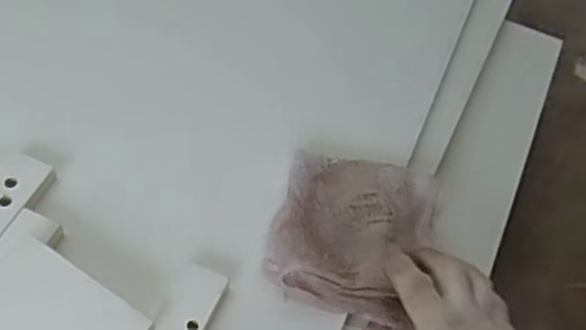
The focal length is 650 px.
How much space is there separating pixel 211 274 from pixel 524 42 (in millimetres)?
529

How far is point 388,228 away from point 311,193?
0.076m

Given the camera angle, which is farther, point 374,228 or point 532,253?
point 532,253

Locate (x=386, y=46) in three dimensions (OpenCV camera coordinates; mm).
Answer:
(114, -146, 811)

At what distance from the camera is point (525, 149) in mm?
780

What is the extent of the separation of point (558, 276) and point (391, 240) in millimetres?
322

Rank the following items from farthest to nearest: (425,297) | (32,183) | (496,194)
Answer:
1. (496,194)
2. (32,183)
3. (425,297)

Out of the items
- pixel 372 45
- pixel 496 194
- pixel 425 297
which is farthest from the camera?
pixel 372 45

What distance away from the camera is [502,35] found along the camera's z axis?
849mm

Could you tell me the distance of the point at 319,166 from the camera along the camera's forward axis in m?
0.626

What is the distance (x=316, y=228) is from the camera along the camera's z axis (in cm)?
59.4

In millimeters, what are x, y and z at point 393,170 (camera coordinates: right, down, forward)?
(96, 5, 644)

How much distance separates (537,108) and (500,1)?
0.490 ft

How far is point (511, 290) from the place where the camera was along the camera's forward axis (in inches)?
32.25

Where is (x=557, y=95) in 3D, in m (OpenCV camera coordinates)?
(0.415, -0.111, 1.073)

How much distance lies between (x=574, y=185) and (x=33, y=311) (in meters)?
0.698

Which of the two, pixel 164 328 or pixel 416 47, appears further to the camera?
pixel 416 47

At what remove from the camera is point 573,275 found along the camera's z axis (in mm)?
826

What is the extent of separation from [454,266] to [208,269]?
7.83 inches

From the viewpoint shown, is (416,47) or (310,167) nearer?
(310,167)

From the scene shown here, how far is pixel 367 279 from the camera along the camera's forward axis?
1.894 feet

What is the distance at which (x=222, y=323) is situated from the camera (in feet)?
1.811

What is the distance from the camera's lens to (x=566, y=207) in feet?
2.850
